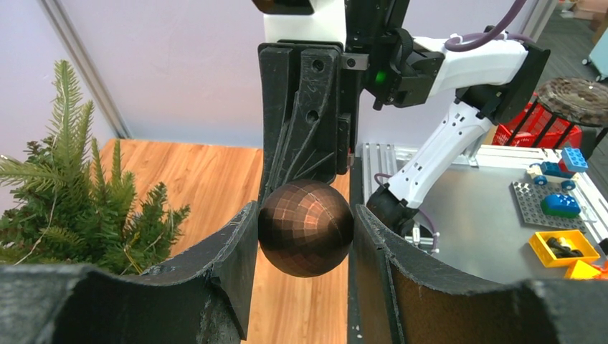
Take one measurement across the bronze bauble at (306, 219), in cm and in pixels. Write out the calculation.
Actual size ~ 4.5 cm
Edges: (306, 179), (306, 277)
Size in the image = 277 - 179 = 98 px
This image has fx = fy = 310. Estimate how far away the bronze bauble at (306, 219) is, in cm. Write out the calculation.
Distance from the camera = focal length * actual size / size in the image = 310 * 4.5 / 98 = 14.2 cm
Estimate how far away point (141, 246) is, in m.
0.33
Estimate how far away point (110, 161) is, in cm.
84.0
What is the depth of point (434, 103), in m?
0.79
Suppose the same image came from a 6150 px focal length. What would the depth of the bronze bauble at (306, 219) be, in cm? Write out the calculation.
Distance from the camera = focal length * actual size / size in the image = 6150 * 4.5 / 98 = 282.4 cm
